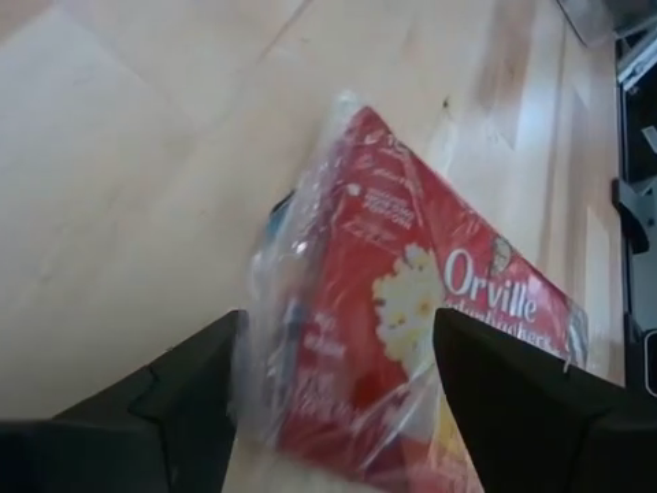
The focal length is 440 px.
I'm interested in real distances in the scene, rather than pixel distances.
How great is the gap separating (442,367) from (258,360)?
0.143 feet

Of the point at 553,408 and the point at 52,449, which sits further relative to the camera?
the point at 553,408

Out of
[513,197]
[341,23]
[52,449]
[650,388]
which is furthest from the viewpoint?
[650,388]

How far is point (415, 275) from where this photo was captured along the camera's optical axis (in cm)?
13.8

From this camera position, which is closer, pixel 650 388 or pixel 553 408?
pixel 553 408

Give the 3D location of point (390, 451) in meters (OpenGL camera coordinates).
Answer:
(0.016, -0.052, -0.113)

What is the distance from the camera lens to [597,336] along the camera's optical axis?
0.867 ft

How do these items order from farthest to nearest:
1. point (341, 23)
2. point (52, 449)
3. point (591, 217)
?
point (591, 217), point (341, 23), point (52, 449)

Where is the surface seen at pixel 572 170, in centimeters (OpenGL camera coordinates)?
(16.3, 5.1, -30.3)

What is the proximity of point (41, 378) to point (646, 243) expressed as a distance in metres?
0.405

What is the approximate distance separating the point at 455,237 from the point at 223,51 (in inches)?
3.87

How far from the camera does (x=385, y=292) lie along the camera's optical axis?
12.7 cm

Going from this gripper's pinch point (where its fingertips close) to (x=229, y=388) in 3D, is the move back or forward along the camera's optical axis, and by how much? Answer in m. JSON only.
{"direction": "back", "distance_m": 0.025}

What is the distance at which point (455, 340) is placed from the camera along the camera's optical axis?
0.095 m

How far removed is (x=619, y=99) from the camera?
44.1 cm

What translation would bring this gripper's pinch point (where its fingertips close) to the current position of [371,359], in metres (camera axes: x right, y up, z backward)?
(0.006, -0.009, -0.006)

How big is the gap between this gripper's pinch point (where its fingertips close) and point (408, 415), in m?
0.031

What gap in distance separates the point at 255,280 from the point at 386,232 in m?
0.043

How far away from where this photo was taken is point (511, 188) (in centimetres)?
23.3

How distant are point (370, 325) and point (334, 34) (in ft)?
0.363

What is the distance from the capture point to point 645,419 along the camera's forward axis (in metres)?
0.058

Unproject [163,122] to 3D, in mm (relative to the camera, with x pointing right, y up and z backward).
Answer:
(-42, 31, -110)

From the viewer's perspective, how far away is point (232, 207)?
11.8 centimetres

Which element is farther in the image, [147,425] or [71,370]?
[71,370]

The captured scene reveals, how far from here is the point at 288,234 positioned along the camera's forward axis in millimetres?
119

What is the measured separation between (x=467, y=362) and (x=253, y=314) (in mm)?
53

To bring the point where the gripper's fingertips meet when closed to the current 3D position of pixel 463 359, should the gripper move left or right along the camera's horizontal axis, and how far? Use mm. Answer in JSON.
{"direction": "right", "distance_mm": 23}
